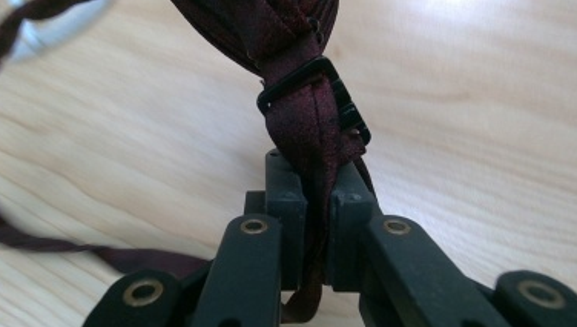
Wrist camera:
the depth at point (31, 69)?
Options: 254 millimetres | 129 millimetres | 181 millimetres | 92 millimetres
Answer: 181 millimetres
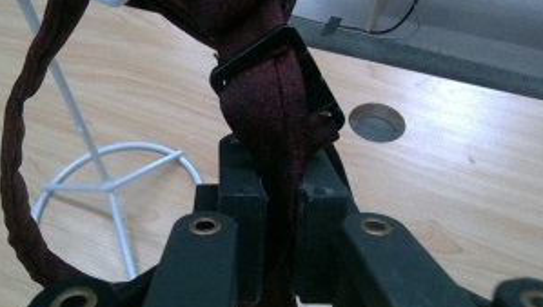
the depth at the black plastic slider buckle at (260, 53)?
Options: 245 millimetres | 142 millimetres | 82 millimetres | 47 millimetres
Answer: 82 millimetres
